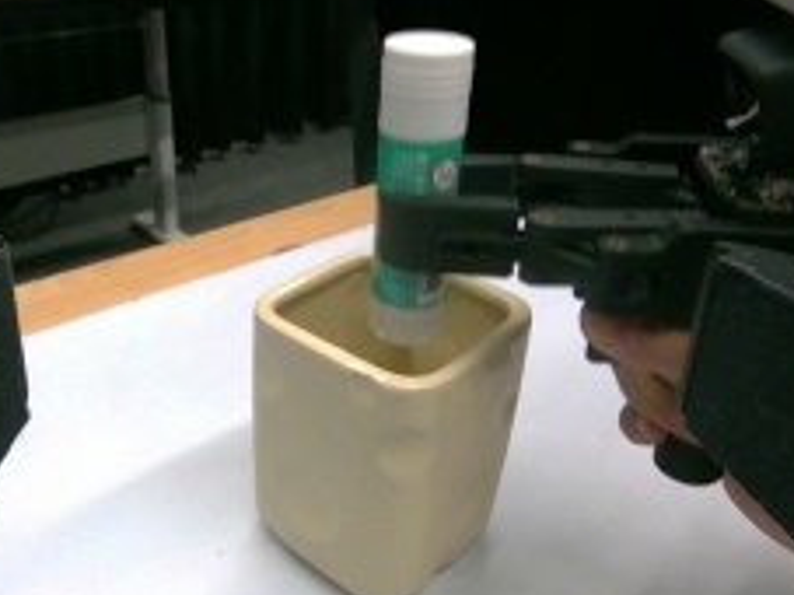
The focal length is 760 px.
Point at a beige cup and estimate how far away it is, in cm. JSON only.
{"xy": [383, 418], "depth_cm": 24.1}
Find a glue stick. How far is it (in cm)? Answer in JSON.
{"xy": [428, 54], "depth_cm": 21.4}
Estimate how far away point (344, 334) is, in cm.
32.0
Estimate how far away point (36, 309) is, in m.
0.515
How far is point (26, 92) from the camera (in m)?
2.106
